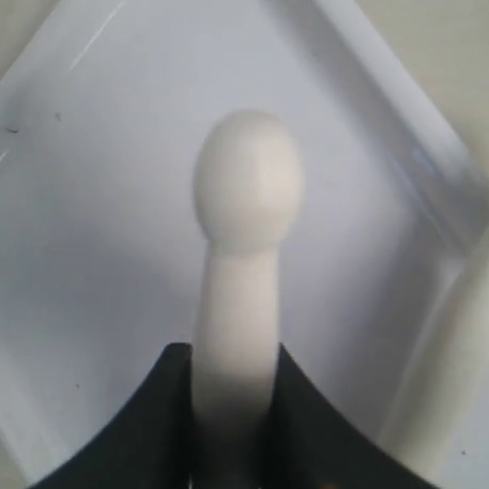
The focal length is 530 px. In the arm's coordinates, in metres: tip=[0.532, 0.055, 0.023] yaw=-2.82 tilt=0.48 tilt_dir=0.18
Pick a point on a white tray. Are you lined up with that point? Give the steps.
White tray: at (54, 241)
Spot straight below the gripper: (288, 315)
Offset right in the picture ~ -0.091 m
Offset up in the picture ~ 0.007 m
Picture right, in the arm's axes = (cos(yaw), sin(yaw)) = (cos(-2.82), sin(-2.82)) = (-0.949, -0.316)
Picture up, in the arm's axes = (-sin(yaw), cos(yaw)) = (0.316, -0.949)
Move = offset right * picture right + offset up * picture up = -0.091 * (-0.949, -0.316) + 0.007 * (0.316, -0.949) = (0.089, 0.022) m
New position = tip + move = (0.532, 0.055) + (0.089, 0.022) = (0.621, 0.077) m
Distance to move = sqrt(0.089**2 + 0.022**2) = 0.092 m
Lined up (within 0.02 m)? 0.092 >= 0.02, so no
